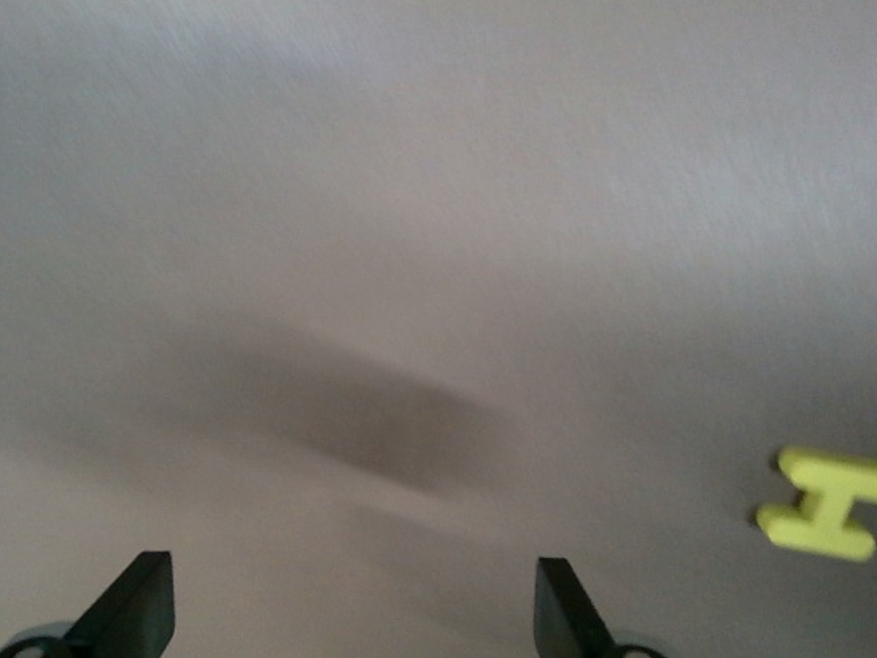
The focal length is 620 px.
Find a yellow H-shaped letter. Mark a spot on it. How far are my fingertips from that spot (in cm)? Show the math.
Where the fingertips would meet: at (355, 587), depth ≈ 16.4 cm
Yellow H-shaped letter: at (831, 479), depth ≈ 18.5 cm
Forward = object depth − fingertip depth = 18.5 − 16.4 = 2.1 cm
Right of the fingertips ≈ 14.3 cm
Down from the fingertips ≈ -2.5 cm
Distance = √(forward² + right² + down²) = √(2.1² + 14.3² + (-2.5)²) = 14.7 cm
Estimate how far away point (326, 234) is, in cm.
18.6
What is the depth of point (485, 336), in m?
0.190
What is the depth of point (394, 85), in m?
0.172
